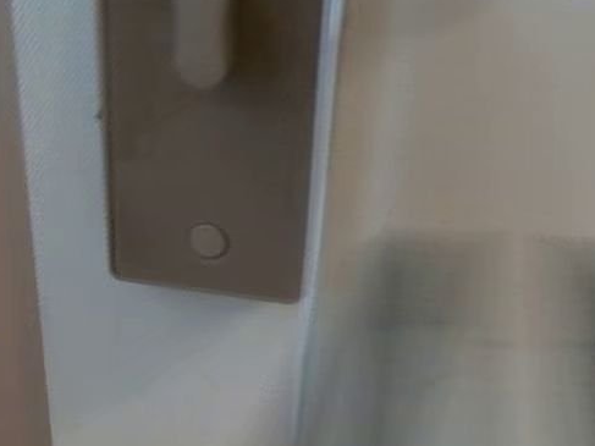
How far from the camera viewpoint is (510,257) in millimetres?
272

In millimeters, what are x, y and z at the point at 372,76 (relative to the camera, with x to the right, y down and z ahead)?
(25, -47, 262)

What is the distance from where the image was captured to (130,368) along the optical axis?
1.103ft

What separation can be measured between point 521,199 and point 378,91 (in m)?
0.061

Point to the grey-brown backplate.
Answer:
[203, 164]

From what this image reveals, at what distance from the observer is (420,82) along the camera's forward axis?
25.9cm

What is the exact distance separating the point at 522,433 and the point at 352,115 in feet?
0.452

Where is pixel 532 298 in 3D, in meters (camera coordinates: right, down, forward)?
(0.083, 0.027, 0.271)

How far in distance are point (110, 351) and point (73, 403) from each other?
36 millimetres

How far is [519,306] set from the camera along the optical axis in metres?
0.272

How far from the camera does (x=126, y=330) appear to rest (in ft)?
1.078

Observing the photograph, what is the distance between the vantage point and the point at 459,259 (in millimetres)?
277

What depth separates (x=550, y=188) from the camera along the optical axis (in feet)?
0.861

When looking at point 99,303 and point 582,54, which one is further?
point 99,303

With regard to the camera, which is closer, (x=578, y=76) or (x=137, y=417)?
(x=578, y=76)

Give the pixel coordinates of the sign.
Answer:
[324,164]

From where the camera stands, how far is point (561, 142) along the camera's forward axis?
255mm

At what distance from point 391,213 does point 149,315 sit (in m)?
0.108
